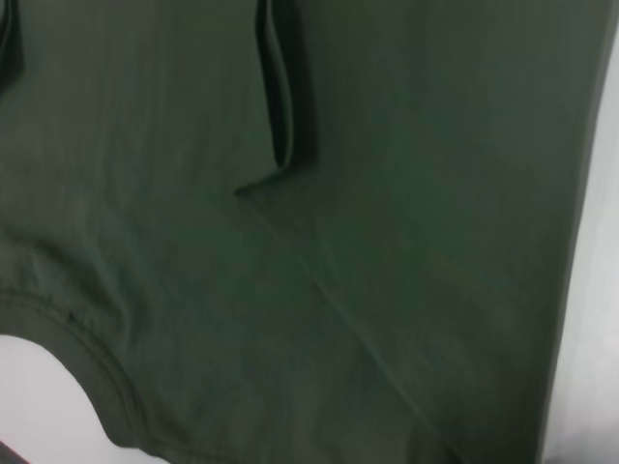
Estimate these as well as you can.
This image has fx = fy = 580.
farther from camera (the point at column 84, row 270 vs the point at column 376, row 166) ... The point at column 84, row 270
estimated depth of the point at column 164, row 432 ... 28.4 cm
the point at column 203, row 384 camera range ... 27.1 cm
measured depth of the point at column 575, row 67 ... 18.3 cm
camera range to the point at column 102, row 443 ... 31.5 cm
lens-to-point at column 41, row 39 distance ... 34.1 cm
